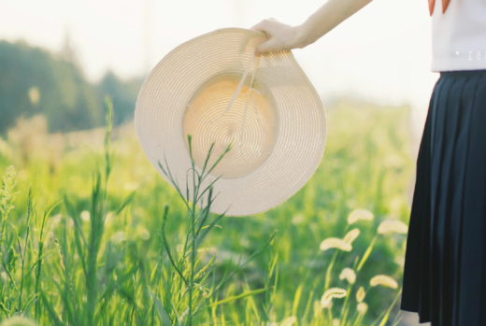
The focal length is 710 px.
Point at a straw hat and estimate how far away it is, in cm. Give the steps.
Pixel: (234, 116)
Endpoints: (153, 69), (312, 172)
Size in the image = sqrt((312 - 153)**2 + (172 - 69)**2) = 189 px
Actual size ~ 39.0 cm
Distance = focal length * actual size / size in the image = 710 * 39.0 / 189 = 146.5 cm
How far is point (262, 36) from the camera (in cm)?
141.4
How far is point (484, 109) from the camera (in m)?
1.22
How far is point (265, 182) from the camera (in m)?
1.46
